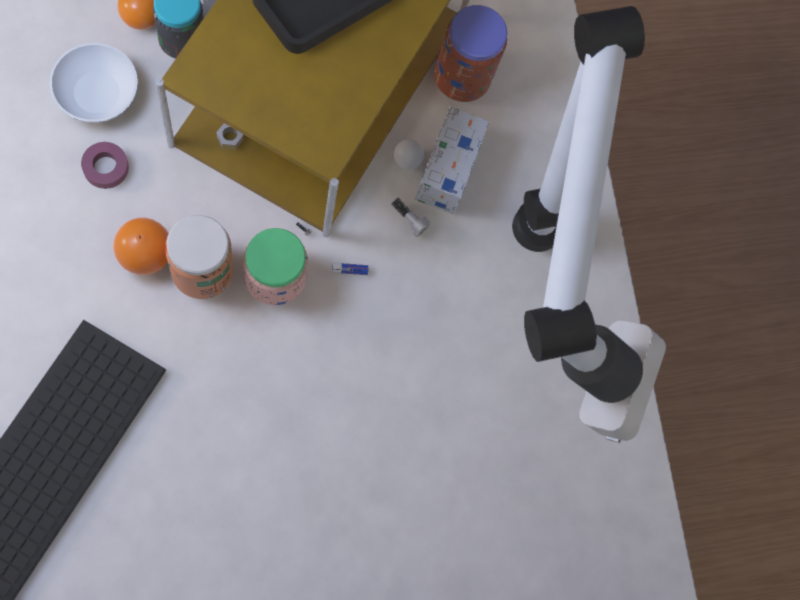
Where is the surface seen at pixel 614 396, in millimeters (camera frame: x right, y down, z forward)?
(237, 107, 1327)

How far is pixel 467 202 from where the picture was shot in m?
1.726

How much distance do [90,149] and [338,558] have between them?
0.655m

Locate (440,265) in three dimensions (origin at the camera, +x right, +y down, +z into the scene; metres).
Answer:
(0.057, -0.049, 1.697)

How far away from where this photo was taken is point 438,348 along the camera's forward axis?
1664 mm

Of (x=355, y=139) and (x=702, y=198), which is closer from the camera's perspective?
(x=355, y=139)

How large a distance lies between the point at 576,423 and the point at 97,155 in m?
0.760

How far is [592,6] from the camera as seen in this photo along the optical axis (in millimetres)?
2667

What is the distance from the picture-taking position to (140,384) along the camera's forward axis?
158.9cm

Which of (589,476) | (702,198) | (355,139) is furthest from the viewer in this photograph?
(702,198)

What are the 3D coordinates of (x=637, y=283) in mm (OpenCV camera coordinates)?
(495, -34, 2505)

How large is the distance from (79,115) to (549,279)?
77.5cm

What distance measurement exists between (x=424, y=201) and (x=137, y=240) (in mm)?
406

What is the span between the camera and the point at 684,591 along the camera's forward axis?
63.47 inches

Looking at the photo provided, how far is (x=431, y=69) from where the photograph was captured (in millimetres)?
1776

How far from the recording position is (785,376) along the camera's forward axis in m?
2.486

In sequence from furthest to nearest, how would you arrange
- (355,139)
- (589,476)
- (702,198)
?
(702,198) → (589,476) → (355,139)

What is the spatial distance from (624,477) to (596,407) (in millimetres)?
324

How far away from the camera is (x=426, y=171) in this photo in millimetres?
1657

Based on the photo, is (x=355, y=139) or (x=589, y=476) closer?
(x=355, y=139)

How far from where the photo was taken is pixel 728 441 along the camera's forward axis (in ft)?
7.992

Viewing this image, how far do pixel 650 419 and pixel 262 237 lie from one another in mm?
591

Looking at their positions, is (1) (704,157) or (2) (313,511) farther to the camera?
(1) (704,157)
